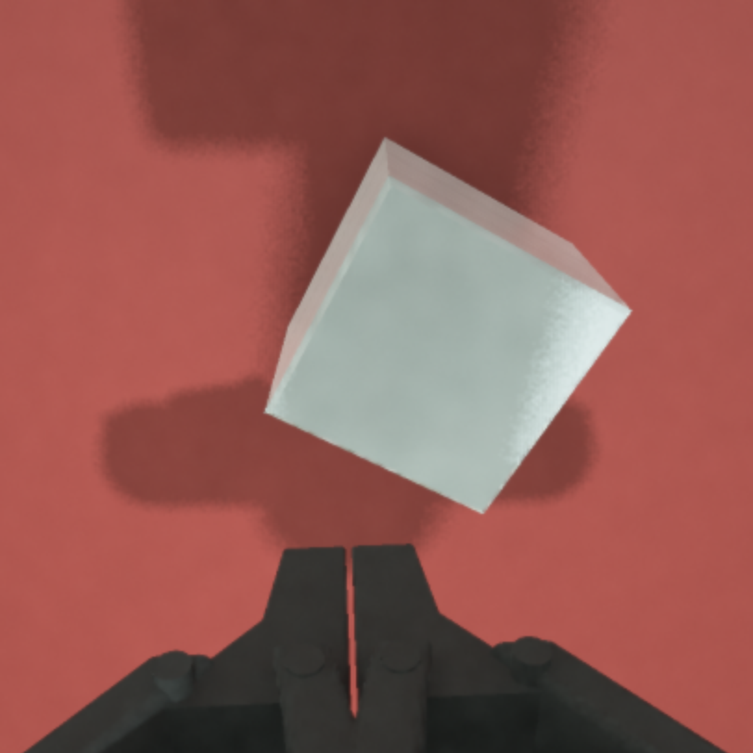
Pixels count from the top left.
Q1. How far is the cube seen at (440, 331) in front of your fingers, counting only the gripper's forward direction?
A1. 3.0 centimetres

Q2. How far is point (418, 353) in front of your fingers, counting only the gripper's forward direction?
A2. 3.0 centimetres

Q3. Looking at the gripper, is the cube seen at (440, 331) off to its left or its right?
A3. Right

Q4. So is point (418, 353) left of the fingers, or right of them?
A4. Right

